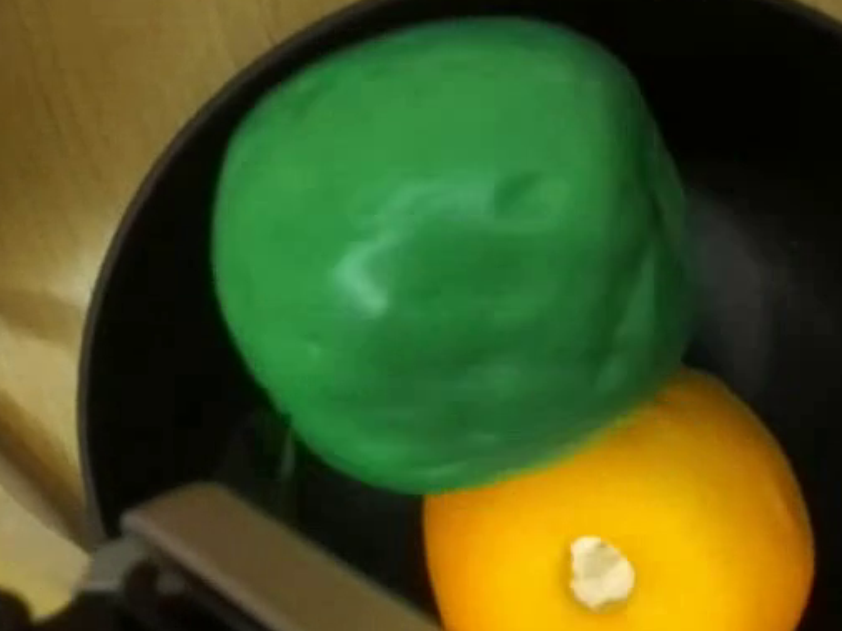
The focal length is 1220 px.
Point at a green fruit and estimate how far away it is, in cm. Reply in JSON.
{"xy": [450, 275], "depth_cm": 17.4}
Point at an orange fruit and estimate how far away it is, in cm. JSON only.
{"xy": [621, 561], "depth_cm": 21.9}
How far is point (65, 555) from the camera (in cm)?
28.7
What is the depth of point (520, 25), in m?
0.19
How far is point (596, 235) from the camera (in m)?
0.17
